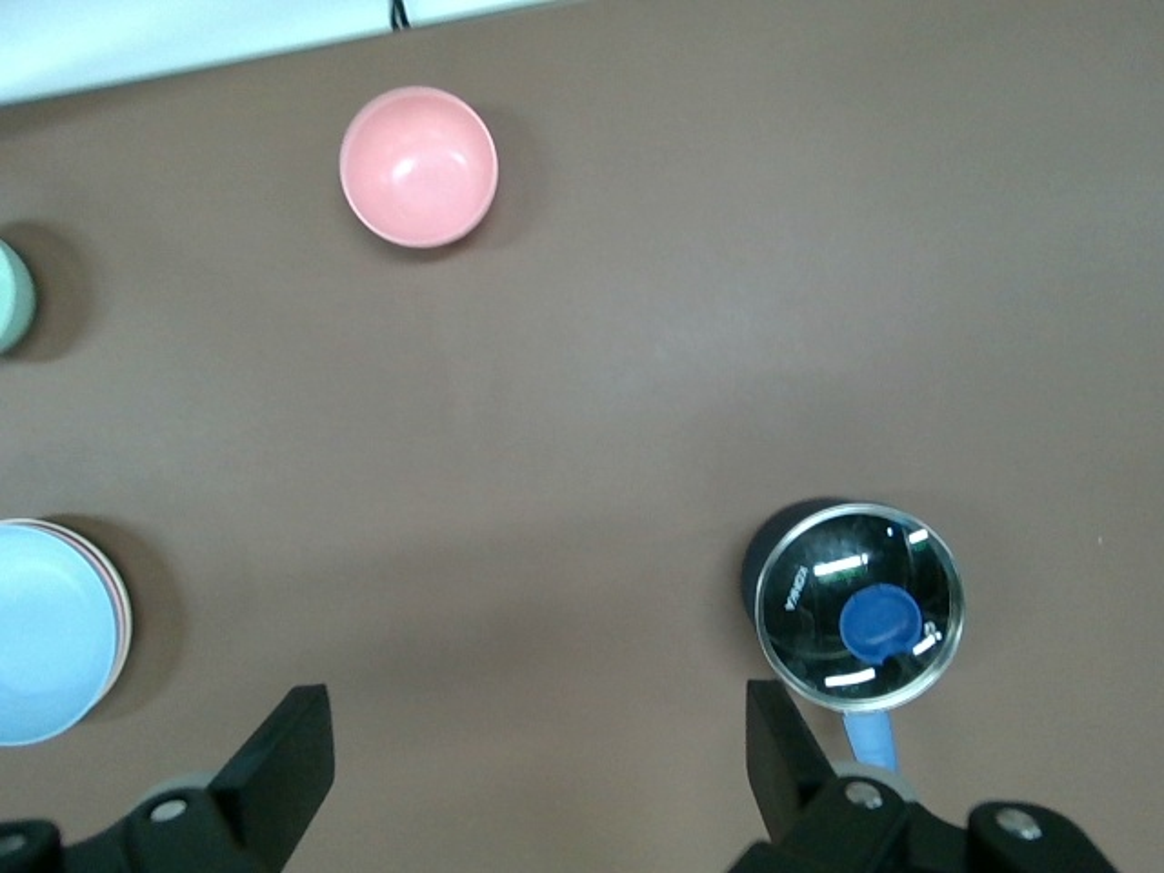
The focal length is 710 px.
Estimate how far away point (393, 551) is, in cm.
66.6
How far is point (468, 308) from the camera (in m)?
0.660
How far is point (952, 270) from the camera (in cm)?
64.6
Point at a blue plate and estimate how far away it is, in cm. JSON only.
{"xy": [59, 617], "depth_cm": 65.4}
